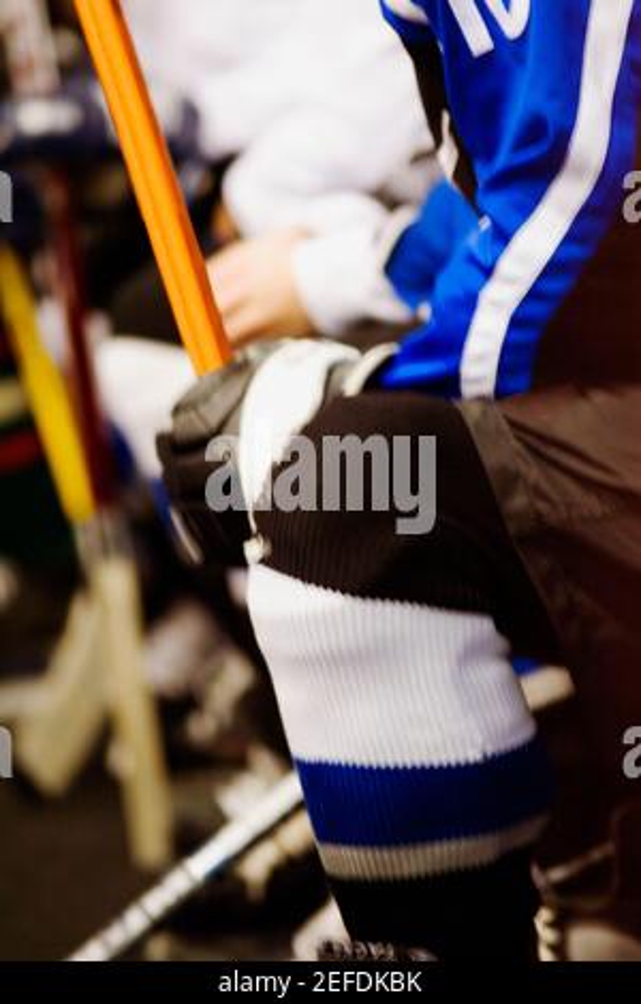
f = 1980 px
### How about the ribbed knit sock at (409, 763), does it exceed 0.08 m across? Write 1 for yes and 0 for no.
1

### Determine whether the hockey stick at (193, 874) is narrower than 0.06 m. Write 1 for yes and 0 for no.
1

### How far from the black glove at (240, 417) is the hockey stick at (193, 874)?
0.45 m

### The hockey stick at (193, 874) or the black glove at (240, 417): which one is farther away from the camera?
the hockey stick

